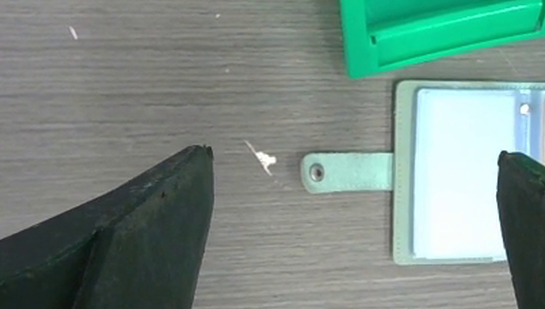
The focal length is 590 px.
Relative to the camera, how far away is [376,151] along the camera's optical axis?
330 millimetres

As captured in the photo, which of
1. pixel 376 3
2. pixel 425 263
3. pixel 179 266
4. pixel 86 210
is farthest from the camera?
pixel 425 263

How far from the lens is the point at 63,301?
0.08 m

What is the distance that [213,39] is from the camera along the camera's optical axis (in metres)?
0.32

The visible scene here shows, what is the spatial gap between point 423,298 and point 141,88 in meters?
0.20

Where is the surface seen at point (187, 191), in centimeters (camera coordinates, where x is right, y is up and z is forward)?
(-1.8, -0.8, 13.3)

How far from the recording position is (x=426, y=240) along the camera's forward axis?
0.34m

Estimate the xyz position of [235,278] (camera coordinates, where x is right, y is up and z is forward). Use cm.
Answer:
(-1.9, -6.8, 34.0)

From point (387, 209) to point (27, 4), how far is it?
8.75 inches

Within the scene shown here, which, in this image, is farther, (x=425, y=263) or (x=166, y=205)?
(x=425, y=263)

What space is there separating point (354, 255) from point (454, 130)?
91 mm

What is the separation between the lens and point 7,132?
33.0 cm

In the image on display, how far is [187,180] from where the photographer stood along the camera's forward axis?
0.434 ft

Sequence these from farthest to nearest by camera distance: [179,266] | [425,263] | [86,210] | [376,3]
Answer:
[425,263] > [376,3] > [179,266] > [86,210]

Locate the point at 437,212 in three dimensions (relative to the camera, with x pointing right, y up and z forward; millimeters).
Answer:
(95, -33, 332)

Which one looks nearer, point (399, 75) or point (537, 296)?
point (537, 296)

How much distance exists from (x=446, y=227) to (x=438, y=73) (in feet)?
0.29

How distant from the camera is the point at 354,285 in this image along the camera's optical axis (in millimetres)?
340

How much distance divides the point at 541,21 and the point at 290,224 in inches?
6.88

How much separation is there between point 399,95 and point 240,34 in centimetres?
9.4

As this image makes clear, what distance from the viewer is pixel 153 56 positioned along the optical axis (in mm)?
324

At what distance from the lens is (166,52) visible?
1.063 feet

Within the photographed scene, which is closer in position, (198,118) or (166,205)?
(166,205)
